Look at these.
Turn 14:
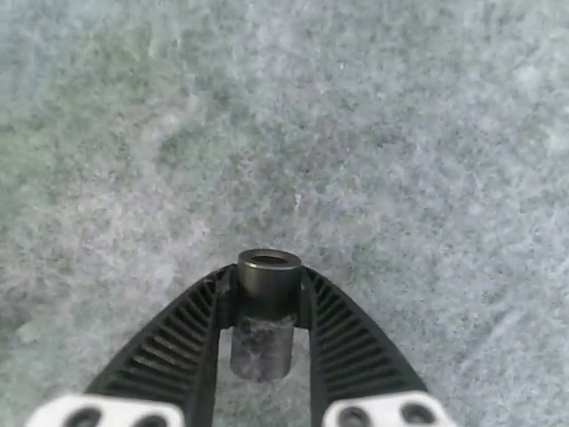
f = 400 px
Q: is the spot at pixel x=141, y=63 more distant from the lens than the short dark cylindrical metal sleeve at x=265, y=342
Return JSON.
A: {"result": true}
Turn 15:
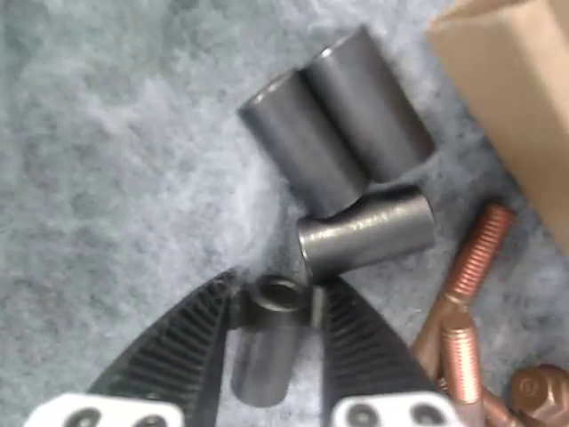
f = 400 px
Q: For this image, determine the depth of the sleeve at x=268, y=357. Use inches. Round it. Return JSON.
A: {"result_in": 5}
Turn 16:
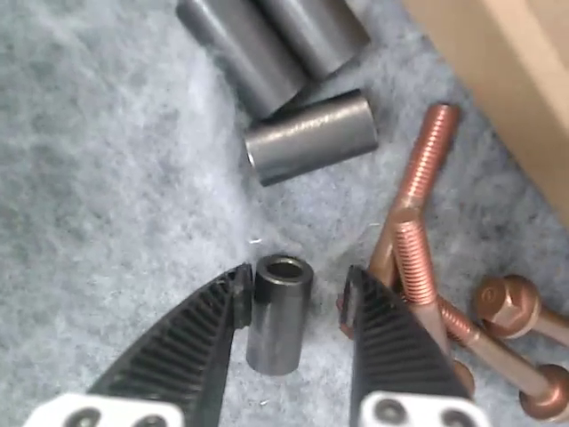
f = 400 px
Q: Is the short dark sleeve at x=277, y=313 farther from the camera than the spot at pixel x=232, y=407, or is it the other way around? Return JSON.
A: {"result": "spot at pixel x=232, y=407"}
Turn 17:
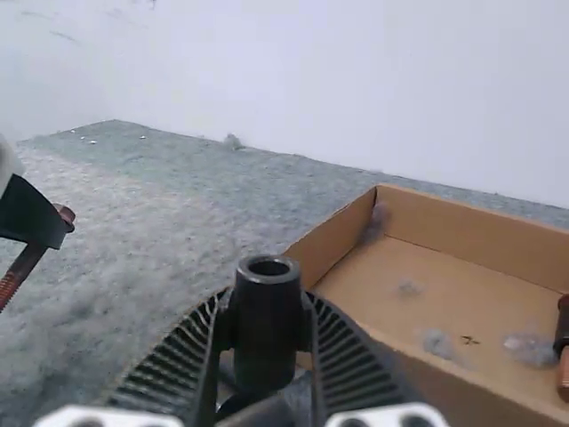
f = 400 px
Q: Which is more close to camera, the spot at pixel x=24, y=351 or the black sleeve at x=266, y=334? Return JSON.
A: {"result": "black sleeve at x=266, y=334"}
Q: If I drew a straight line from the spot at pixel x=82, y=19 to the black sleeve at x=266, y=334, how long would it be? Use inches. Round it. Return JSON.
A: {"result_in": 26}
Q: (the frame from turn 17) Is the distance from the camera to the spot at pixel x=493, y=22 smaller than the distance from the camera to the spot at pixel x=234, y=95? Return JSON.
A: {"result": true}
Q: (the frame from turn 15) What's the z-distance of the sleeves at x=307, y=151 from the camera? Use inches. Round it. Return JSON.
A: {"result_in": 4}
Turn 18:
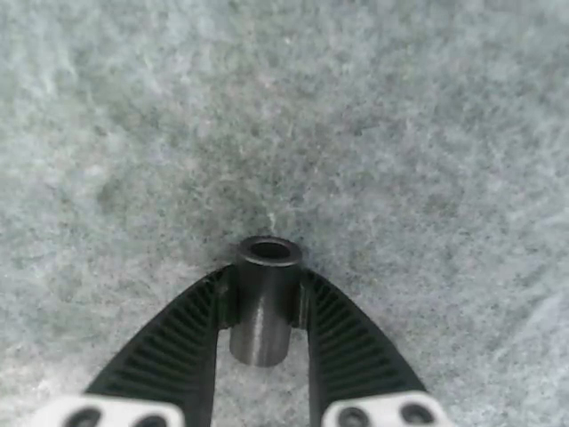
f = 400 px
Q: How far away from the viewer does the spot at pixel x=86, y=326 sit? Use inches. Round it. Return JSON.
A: {"result_in": 5}
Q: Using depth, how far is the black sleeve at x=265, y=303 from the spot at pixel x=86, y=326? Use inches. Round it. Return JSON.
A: {"result_in": 3}
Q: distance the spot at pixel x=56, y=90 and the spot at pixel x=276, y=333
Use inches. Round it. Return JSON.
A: {"result_in": 4}
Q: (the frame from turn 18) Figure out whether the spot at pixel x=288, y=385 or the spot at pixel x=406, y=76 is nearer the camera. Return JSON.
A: {"result": "spot at pixel x=406, y=76"}
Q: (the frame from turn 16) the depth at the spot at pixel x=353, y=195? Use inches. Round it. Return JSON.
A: {"result_in": 5}
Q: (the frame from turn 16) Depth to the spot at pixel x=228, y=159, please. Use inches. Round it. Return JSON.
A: {"result_in": 5}
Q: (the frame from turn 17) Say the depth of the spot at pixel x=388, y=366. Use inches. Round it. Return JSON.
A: {"result_in": 3}
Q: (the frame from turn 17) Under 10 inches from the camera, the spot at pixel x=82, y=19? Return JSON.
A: {"result": false}
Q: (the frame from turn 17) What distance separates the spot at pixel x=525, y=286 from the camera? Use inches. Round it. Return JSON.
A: {"result_in": 10}
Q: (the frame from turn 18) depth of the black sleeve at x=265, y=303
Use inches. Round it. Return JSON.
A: {"result_in": 4}
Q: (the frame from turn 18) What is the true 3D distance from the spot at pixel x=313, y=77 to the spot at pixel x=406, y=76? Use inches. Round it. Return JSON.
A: {"result_in": 1}
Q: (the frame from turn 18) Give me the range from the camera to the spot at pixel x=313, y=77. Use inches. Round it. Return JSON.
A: {"result_in": 4}
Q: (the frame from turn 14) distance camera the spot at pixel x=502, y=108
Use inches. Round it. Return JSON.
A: {"result_in": 6}
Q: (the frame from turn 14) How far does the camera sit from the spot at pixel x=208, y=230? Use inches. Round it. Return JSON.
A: {"result_in": 6}
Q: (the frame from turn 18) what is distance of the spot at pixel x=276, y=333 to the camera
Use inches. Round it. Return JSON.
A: {"result_in": 5}
